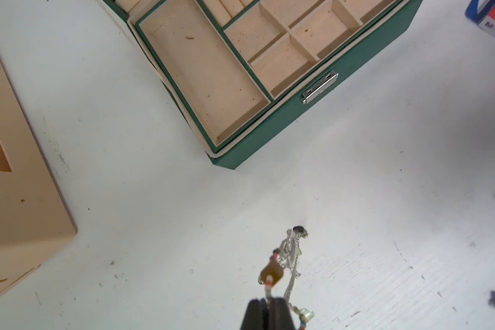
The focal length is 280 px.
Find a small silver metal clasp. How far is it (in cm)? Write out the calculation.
Position in the image: (315, 90)
Opposite edges: (302, 101), (337, 72)
Size in pixels = sqrt((337 - 302)**2 + (101 - 72)**2) = 45 px
Real size ~ 3.9 cm
Depth = focal length * real size / size in pixels = 280 * 3.9 / 45 = 24.3 cm
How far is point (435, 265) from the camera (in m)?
0.258
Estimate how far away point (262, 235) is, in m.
0.291
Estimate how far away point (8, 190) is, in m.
0.283
